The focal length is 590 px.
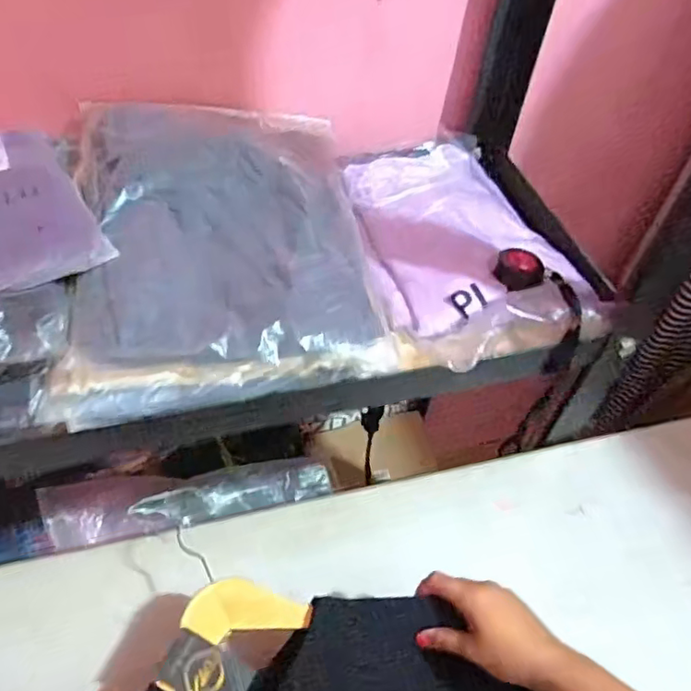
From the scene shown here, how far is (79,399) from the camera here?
534 millimetres

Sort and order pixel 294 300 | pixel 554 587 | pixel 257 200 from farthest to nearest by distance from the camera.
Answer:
pixel 554 587, pixel 257 200, pixel 294 300

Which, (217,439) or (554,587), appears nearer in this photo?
(554,587)

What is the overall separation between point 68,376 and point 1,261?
0.126 meters

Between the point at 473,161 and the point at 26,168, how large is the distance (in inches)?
22.18

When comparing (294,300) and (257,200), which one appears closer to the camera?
(294,300)

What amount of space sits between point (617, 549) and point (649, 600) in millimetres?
63

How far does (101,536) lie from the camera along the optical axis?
958 millimetres

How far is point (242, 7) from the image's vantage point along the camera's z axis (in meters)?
0.789

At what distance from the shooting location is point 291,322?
1.860ft

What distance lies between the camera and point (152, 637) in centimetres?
59.1

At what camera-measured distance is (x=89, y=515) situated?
963mm

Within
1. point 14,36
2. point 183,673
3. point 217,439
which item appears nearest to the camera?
point 183,673

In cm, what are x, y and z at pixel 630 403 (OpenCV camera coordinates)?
(54.4, 12.0, 119.0)

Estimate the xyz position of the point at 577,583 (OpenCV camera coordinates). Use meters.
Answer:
(0.285, 0.297, 0.728)

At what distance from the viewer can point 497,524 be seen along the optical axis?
78.3cm

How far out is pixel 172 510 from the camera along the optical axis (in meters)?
1.030

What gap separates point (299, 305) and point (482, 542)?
0.434 meters

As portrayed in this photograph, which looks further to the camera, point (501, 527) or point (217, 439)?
point (217, 439)

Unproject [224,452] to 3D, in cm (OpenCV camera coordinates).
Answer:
(-24.9, 22.2, 117.9)

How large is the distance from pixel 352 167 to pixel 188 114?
0.229 meters

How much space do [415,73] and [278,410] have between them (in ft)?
2.151

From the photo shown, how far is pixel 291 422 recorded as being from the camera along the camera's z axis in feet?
4.019
